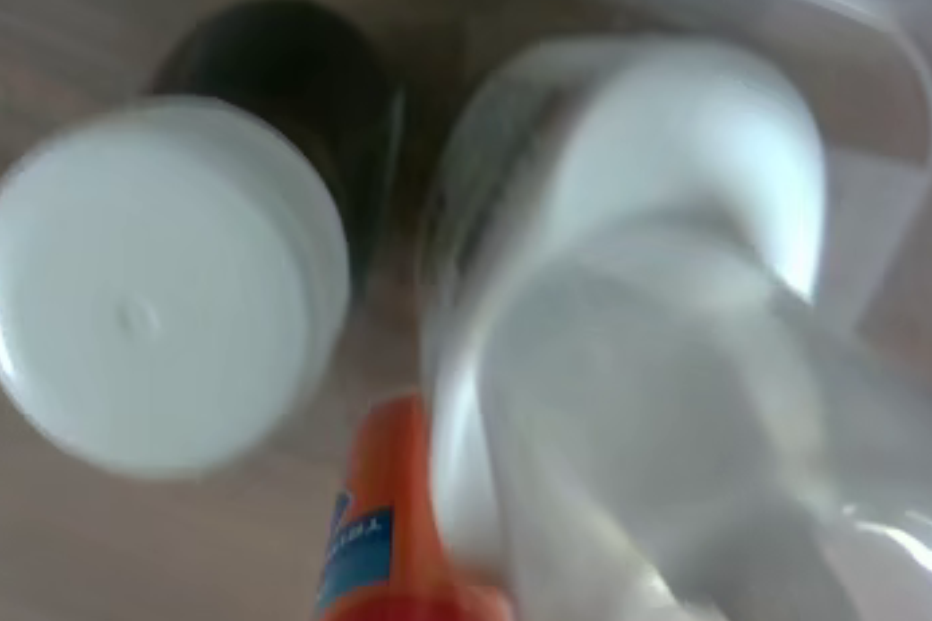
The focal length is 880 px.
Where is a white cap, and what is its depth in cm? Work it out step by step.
Pixel: (162, 262)
Opposite edges: (26, 416), (293, 147)
Size in the image = sqrt((293 - 26)^2 + (416 - 147)^2) = 379 px
Real size: about 3.2 cm
Depth = focal length * real size / size in the image = 880 * 3.2 / 379 = 7.4 cm
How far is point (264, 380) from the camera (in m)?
0.072
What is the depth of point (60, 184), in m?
0.067
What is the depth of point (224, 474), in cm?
20.6
